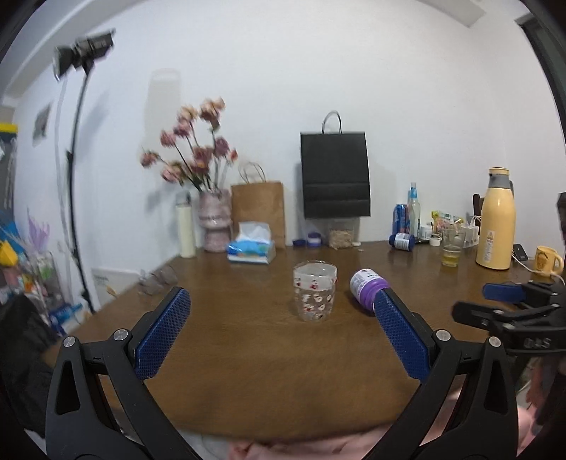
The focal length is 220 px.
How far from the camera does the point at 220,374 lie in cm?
22.0

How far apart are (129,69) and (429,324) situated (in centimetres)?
165.3

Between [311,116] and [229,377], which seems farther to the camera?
[311,116]

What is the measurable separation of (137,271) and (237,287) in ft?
2.626

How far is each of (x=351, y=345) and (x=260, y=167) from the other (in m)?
0.767

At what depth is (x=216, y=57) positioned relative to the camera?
0.801 m

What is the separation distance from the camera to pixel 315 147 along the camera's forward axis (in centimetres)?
76.6

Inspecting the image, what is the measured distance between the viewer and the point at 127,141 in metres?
0.854

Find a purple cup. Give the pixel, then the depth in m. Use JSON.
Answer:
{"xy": [366, 288], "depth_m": 0.353}

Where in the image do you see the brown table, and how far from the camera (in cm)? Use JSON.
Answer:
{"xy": [248, 336], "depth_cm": 30.6}

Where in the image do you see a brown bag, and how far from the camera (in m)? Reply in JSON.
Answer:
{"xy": [258, 203], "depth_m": 0.852}

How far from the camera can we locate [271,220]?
0.851 meters

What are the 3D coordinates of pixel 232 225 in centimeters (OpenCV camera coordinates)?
(-19.8, -0.1, 86.1)

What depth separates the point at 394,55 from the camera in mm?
785

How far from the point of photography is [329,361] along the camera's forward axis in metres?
0.244

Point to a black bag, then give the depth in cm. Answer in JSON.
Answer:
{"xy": [335, 175], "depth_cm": 76.9}

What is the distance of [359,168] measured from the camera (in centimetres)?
75.6

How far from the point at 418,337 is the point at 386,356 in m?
0.234

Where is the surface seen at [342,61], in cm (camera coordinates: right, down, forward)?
(29.4, -79.7, 80.5)

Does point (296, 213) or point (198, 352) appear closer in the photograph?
point (198, 352)

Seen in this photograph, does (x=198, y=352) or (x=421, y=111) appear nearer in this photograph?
(x=198, y=352)

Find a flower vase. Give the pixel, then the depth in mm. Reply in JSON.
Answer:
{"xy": [214, 221], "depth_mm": 795}

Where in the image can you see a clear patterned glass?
[314,296]
